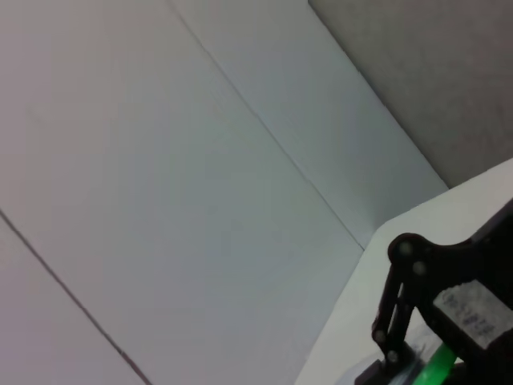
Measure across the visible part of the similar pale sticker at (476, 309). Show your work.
Real size ≈ 1.7 cm
Opposite edges: (460, 328), (491, 293)
Size in the image = √((491 − 460)² + (328 − 293)²) = 47 px
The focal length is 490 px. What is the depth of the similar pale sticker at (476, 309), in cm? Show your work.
Distance = focal length × real size / size in the image = 490 × 1.7 / 47 = 17.7 cm
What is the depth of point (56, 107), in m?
0.507
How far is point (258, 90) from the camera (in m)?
0.721
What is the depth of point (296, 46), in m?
0.827
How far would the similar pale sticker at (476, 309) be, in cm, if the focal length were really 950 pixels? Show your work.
Distance = focal length × real size / size in the image = 950 × 1.7 / 47 = 34.4 cm
